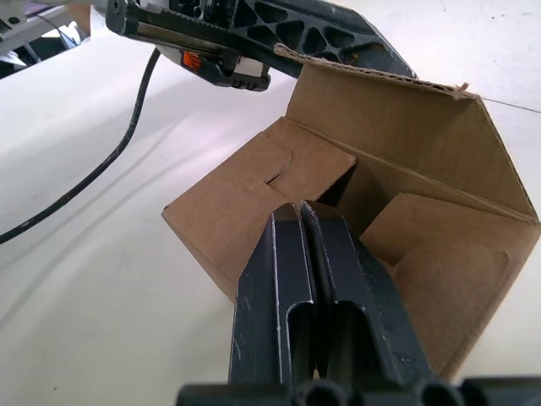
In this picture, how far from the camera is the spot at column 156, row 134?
Looking through the camera, the spot at column 156, row 134 is about 258 mm away.

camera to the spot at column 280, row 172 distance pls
Along the camera's viewing axis, the spot at column 280, row 172 is 122 mm out.

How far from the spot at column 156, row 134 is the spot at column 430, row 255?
Going straight from the spot at column 430, row 255 to the spot at column 156, row 134 covers 226 mm.

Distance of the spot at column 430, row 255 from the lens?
The depth of the spot at column 430, row 255 is 86 mm.

